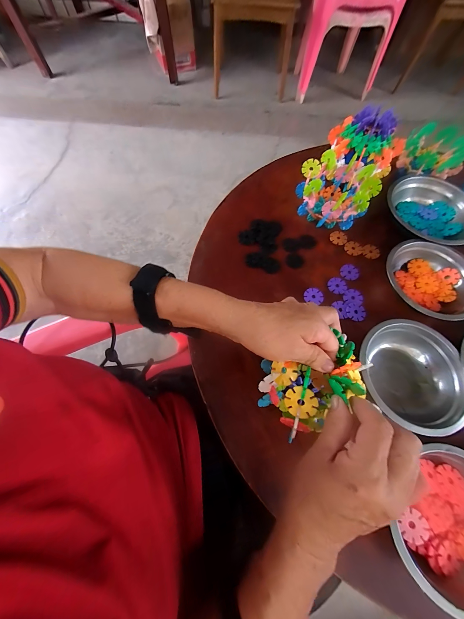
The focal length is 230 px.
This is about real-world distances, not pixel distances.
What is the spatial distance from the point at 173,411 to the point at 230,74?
6.302ft

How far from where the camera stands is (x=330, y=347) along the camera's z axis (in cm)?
23.1

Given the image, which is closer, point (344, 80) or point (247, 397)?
point (247, 397)

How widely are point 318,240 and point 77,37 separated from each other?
224.3 cm

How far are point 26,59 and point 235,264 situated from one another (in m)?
2.313

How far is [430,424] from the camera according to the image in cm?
28.8

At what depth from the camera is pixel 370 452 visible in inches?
6.44

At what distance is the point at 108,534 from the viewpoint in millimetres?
154

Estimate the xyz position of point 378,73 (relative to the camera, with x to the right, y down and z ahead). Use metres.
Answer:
(0.900, -1.451, 1.432)

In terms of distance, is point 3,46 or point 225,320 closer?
point 225,320

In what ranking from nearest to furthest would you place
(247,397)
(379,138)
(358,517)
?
(358,517)
(247,397)
(379,138)

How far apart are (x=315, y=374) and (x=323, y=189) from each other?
37.3 cm

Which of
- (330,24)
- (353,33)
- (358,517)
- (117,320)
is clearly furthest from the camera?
(353,33)

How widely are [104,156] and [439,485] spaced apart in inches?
68.02

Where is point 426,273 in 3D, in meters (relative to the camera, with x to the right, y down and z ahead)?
(0.331, -0.062, 0.396)

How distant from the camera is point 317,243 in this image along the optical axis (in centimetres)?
43.8

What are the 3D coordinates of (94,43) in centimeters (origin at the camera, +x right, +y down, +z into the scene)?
(-90.5, -174.8, 153.3)

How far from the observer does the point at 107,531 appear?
6.10 inches

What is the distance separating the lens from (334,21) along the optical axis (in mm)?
1087

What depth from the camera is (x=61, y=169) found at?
134.7cm

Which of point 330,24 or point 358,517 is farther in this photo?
point 330,24

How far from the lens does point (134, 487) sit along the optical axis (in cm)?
18.6

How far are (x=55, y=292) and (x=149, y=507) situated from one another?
20.6 centimetres
